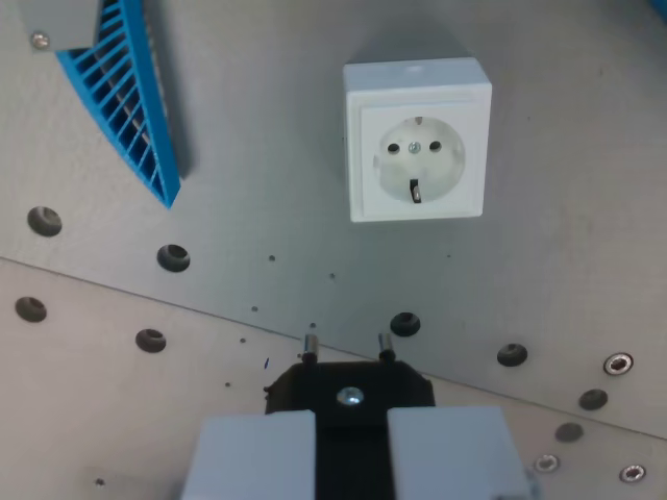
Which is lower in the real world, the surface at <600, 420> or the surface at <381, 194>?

The surface at <600, 420>

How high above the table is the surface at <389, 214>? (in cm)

5.0 cm

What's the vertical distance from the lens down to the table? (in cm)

31.1 cm

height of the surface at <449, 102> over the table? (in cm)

5.0 cm

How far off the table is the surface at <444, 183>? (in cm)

4.3 cm

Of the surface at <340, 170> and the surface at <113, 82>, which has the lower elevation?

The surface at <340, 170>

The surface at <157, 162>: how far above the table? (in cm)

3.3 cm

